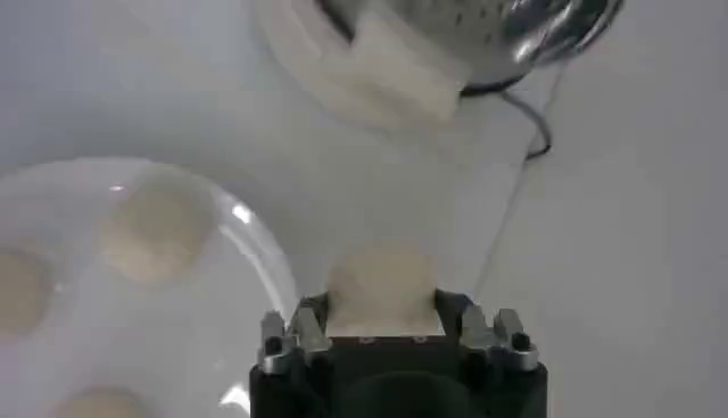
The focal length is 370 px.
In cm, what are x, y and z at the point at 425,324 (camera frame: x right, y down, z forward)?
(3.2, 5.9, 19.9)

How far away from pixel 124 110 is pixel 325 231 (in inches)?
8.72

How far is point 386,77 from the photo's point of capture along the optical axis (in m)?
0.236

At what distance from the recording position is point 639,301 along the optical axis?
24.16 inches

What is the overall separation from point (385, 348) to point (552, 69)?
58.2 cm

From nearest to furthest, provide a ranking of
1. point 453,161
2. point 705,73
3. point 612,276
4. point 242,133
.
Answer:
point 242,133, point 453,161, point 612,276, point 705,73

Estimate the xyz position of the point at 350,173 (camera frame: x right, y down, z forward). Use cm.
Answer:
(-1.8, -4.7, 42.3)

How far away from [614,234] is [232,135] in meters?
0.592

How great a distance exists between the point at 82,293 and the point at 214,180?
0.482ft

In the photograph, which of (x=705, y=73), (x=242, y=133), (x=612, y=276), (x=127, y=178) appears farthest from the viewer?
(x=705, y=73)

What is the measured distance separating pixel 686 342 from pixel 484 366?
0.775m

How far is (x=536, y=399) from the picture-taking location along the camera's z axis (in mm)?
116

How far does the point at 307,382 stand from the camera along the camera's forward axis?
0.115 meters

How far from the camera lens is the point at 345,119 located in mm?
421

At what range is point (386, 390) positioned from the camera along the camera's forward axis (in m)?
0.105

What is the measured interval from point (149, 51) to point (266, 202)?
0.177 meters

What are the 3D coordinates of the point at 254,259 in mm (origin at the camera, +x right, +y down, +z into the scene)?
(-111, 44, 366)

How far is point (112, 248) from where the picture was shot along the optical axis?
321 mm

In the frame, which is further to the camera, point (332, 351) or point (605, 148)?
point (605, 148)

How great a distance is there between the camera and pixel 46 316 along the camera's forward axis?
0.303 m

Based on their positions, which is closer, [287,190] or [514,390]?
[514,390]

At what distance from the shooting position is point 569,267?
0.553 metres

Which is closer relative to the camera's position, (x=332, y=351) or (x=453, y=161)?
(x=332, y=351)
